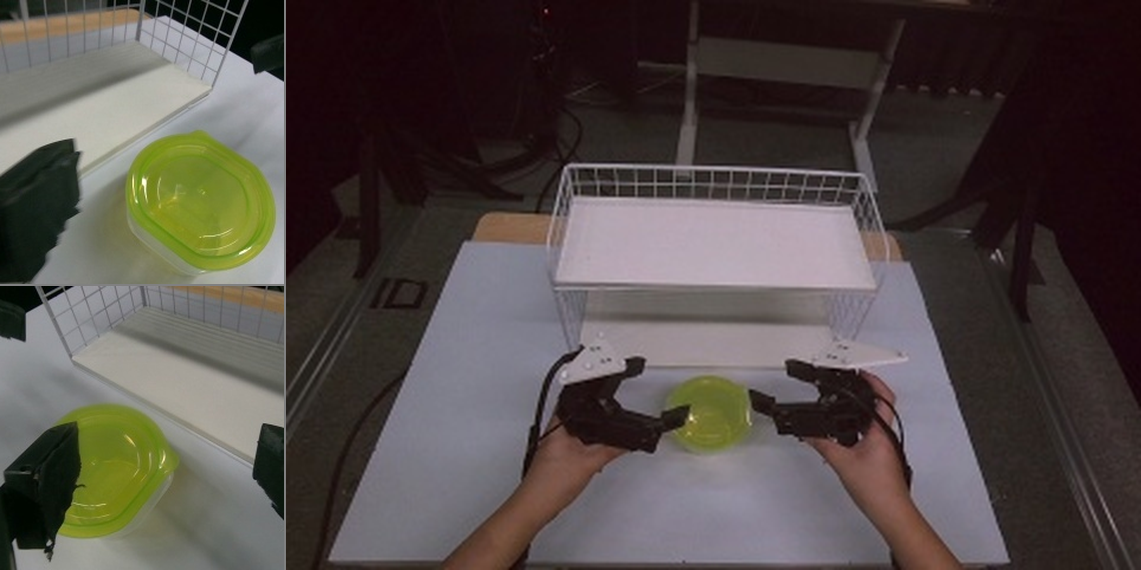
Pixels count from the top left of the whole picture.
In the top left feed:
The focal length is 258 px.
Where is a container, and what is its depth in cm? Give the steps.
Position in the image: (199, 200)
Endpoints: (136, 158), (261, 250)
Size in pixels = sqrt((261 - 136)**2 + (250 - 158)**2) = 155 px
Actual size ~ 10.1 cm
Depth = focal length * actual size / size in pixels = 258 * 10.1 / 155 = 16.8 cm
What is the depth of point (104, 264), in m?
0.186
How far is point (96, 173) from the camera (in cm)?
24.0
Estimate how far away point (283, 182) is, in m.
0.292
